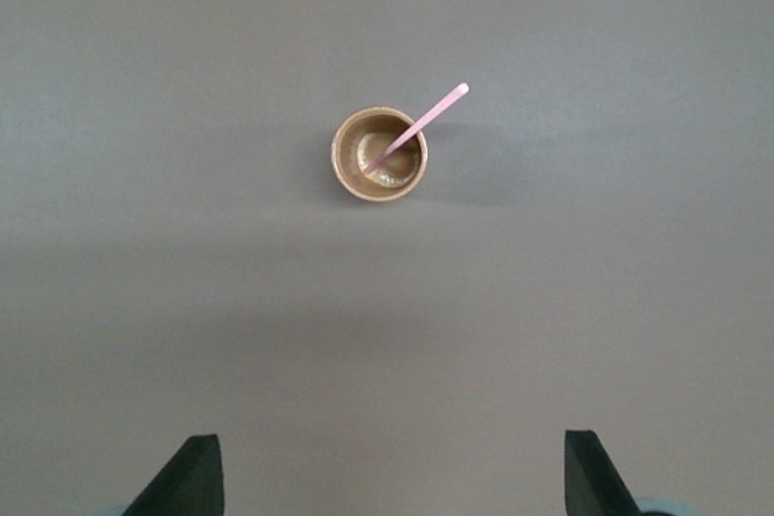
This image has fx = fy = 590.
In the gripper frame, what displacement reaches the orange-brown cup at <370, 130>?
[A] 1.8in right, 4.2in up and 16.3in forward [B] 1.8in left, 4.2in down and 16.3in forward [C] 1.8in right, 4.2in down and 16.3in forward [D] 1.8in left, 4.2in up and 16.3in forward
[D] 1.8in left, 4.2in up and 16.3in forward
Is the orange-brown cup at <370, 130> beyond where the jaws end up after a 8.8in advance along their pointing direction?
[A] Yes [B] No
[A] Yes
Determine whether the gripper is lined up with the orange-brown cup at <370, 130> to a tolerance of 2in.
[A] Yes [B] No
[B] No
